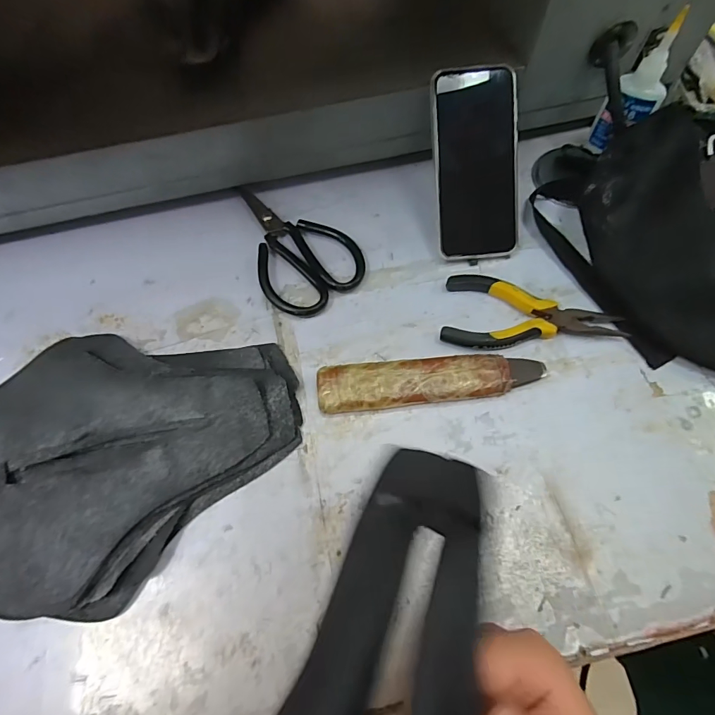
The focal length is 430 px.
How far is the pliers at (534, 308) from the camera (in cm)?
38.3
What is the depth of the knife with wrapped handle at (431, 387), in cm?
35.9
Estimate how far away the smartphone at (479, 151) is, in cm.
39.5
